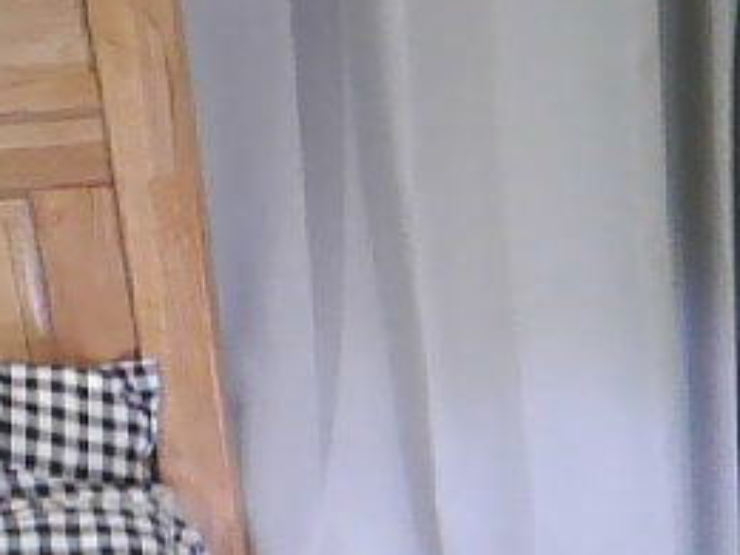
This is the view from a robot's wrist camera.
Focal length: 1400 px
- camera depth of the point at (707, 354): 1338mm.
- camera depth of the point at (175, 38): 1027mm.
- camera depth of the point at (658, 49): 1132mm.
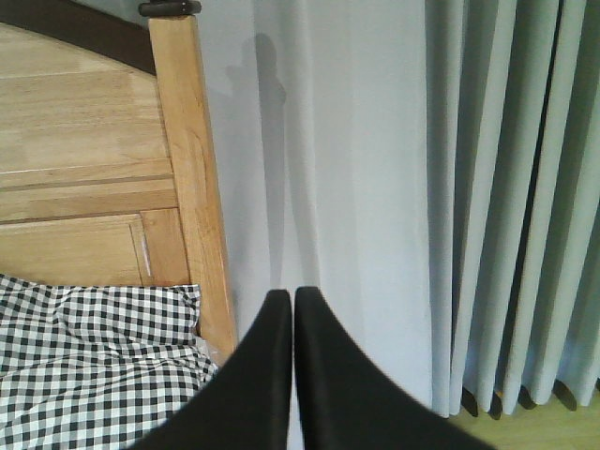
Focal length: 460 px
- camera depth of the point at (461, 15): 837mm.
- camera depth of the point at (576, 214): 1034mm.
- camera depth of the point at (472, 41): 902mm.
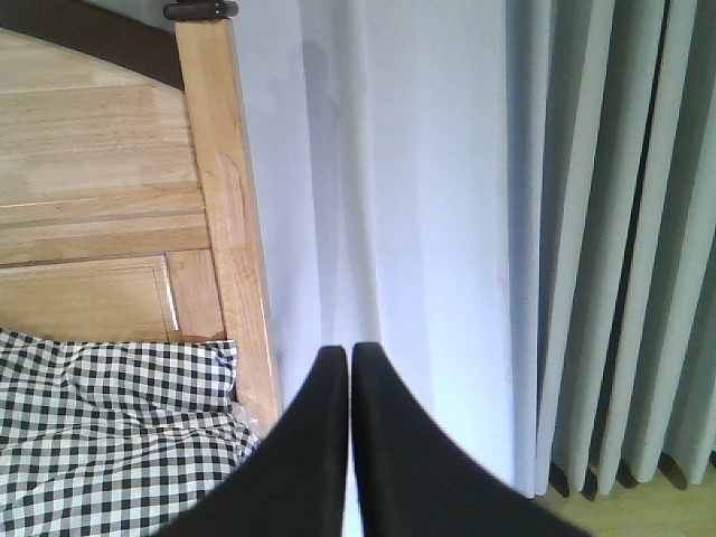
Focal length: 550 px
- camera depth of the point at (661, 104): 914mm.
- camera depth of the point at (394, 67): 805mm.
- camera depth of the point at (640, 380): 1178mm.
